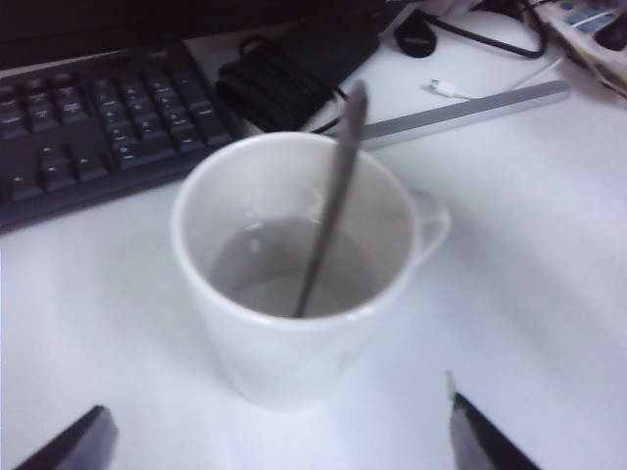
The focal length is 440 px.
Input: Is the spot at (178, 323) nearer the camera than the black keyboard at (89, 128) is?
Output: Yes.
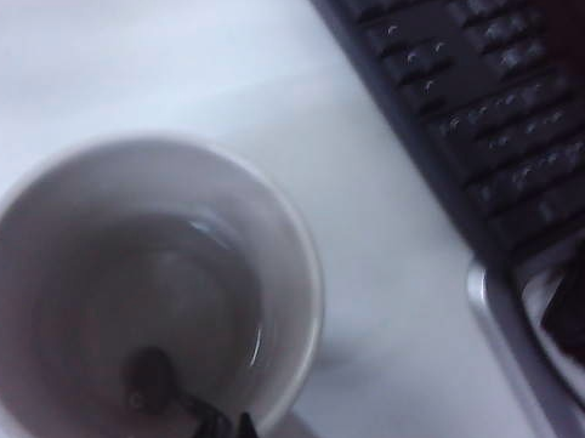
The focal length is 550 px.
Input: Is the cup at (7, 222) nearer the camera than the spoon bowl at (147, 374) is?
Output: Yes.
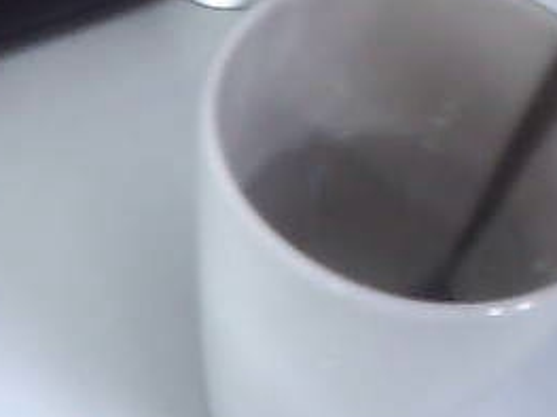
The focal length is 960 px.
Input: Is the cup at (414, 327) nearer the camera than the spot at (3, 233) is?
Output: Yes.
